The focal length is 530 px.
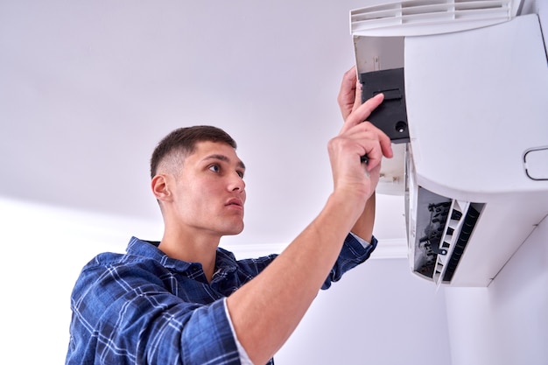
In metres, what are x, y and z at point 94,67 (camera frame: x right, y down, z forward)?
(-0.48, -0.31, 1.41)

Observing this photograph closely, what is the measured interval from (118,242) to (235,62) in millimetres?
1738

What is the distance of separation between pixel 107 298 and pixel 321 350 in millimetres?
1988

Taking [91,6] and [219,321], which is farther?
[91,6]

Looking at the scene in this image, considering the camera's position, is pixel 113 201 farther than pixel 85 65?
Yes

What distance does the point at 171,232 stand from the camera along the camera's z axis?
1.16m

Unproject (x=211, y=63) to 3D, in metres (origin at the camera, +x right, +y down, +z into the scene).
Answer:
(-0.16, -0.31, 1.38)

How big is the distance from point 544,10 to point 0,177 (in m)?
2.04

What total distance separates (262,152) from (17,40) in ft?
2.76

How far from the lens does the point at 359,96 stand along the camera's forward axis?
91 cm

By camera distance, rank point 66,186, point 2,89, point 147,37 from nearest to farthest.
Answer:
point 147,37
point 2,89
point 66,186

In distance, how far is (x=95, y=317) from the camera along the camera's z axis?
785 millimetres

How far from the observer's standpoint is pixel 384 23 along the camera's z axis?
0.80m

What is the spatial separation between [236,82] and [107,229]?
146 centimetres

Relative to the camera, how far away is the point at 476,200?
28.9 inches

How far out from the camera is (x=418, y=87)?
0.76 metres

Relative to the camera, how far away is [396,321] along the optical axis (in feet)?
8.38

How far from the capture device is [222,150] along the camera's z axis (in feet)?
3.88

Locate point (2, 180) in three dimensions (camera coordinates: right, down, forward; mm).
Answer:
(-1111, -7, 2148)

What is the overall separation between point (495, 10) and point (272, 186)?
1.39 meters

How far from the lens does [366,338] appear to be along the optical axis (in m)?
2.55

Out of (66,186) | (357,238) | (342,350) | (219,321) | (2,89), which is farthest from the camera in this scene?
(342,350)

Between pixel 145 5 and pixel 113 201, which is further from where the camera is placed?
pixel 113 201
